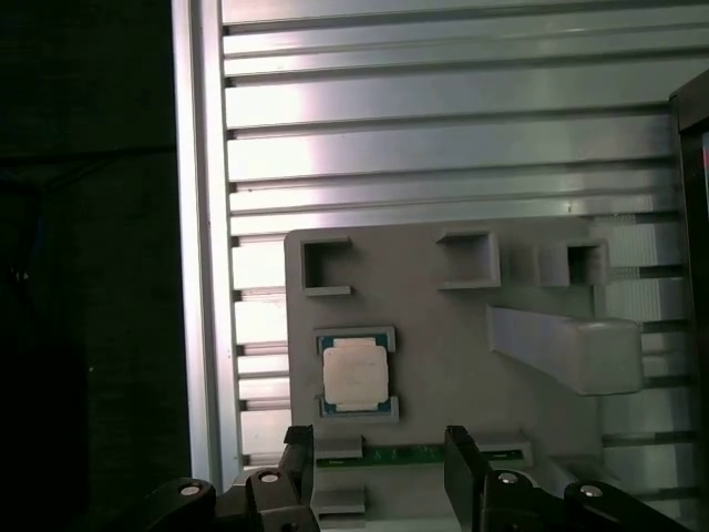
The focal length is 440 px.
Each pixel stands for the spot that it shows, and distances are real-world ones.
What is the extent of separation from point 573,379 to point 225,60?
314mm

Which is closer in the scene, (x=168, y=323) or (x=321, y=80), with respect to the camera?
(x=321, y=80)

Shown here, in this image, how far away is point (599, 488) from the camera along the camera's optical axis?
10.5cm

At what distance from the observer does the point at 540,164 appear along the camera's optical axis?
320mm

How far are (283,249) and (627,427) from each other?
0.279m

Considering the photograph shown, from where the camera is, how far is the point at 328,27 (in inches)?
12.89

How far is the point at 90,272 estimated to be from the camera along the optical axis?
117.1 centimetres

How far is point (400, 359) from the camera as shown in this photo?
1.022 ft

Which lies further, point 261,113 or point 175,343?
point 175,343

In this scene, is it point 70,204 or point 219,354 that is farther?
point 70,204

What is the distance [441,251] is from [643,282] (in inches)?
5.84

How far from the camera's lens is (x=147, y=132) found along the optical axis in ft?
3.856

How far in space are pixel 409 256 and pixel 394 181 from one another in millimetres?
57

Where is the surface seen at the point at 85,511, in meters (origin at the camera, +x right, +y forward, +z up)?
(-0.695, 1.133, -0.628)

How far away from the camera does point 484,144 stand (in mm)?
321

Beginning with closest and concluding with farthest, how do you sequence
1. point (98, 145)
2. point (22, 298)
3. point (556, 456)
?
point (556, 456), point (22, 298), point (98, 145)

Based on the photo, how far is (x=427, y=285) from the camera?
0.313 m

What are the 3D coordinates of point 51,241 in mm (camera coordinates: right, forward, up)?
(-814, 1177, 80)

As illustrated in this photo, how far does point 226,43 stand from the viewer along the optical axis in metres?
0.329

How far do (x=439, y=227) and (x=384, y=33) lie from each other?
151mm

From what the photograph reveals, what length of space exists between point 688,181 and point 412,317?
21.1cm

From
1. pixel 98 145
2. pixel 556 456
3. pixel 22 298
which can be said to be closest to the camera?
pixel 556 456

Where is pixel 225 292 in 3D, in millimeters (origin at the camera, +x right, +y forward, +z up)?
(-93, 323, -16)
